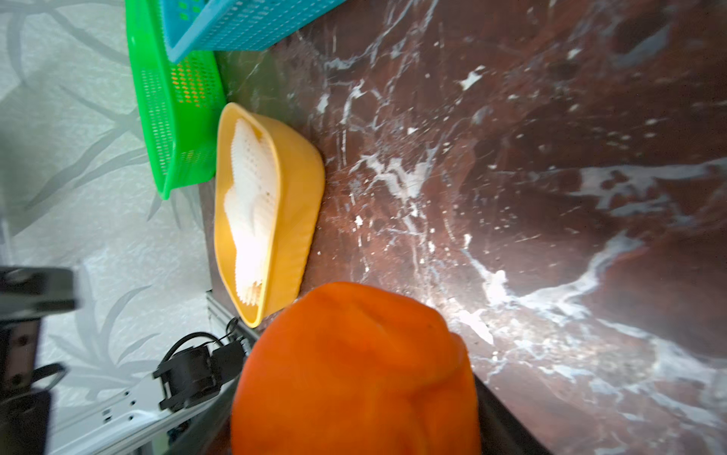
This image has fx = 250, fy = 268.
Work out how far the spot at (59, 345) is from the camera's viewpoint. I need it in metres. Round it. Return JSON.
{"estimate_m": 0.56}
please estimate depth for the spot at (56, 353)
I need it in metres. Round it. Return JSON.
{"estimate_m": 0.56}
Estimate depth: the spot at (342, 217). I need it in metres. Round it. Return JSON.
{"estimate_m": 0.27}
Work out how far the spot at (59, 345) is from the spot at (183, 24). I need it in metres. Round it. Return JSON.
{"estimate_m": 0.70}
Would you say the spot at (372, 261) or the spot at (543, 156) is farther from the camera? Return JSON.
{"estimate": "spot at (372, 261)"}
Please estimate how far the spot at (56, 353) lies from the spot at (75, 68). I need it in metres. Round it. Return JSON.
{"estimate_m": 0.58}
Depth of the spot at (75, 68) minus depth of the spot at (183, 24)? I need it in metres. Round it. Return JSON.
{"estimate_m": 0.26}
